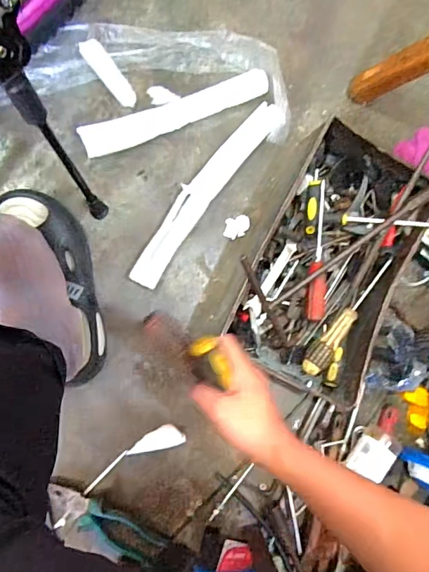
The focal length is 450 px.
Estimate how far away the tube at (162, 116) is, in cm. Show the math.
Endpoints: (83, 145), (269, 82)
Physical span ≈ 29.5 cm
Span in the image = √((269 − 83)² + (145 − 82)²) = 196 px
Depth = focal length × physical span / span in the image = 450 × 29.5 / 196 = 67.7 cm
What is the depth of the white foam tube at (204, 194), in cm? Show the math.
Endpoints: (267, 104), (134, 282)
Physical span ≈ 33.4 cm
Span in the image = √((267 − 134)² + (282 − 104)²) = 222 px
Depth = focal length × physical span / span in the image = 450 × 33.4 / 222 = 67.7 cm
